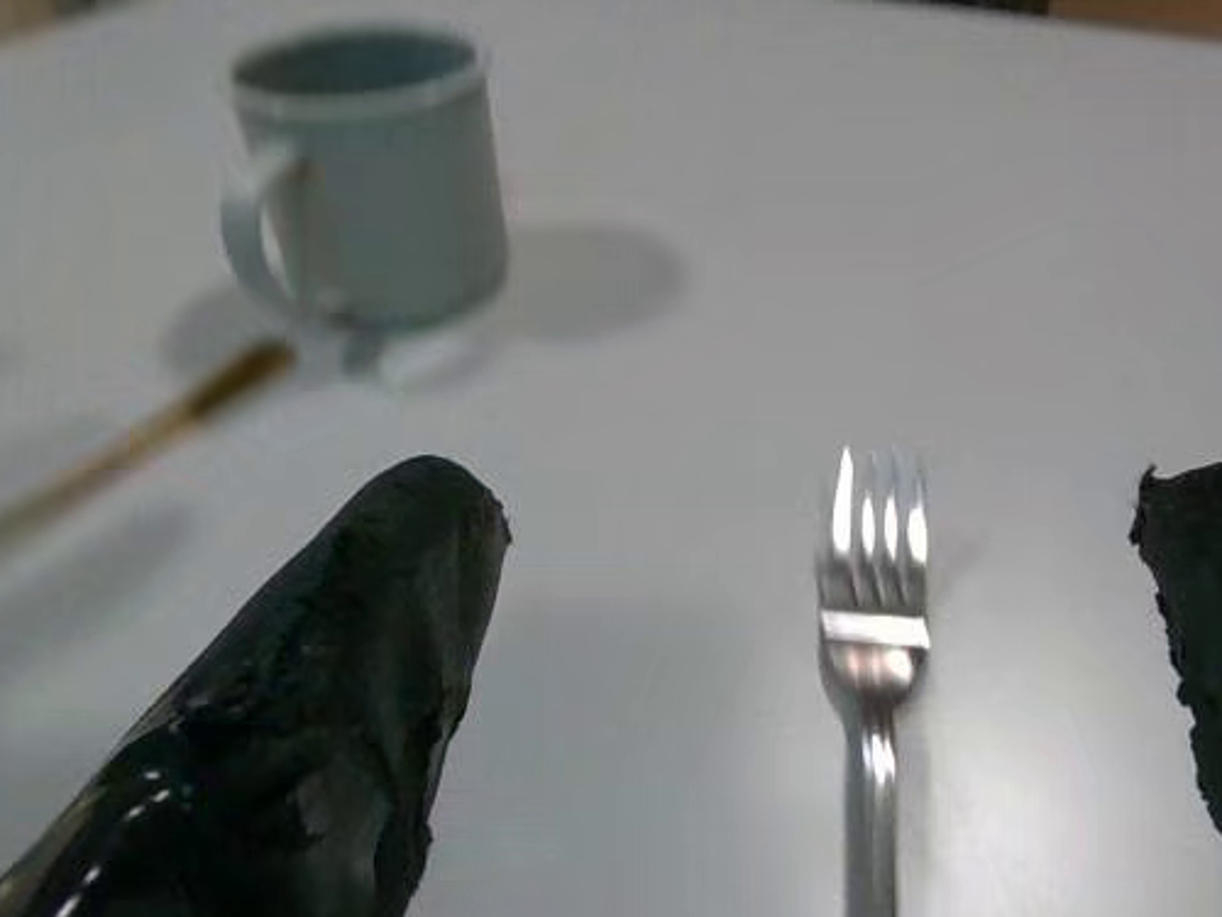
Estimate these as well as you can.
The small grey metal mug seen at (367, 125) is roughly 85 mm across.
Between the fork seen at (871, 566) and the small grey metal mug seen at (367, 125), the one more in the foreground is the fork.
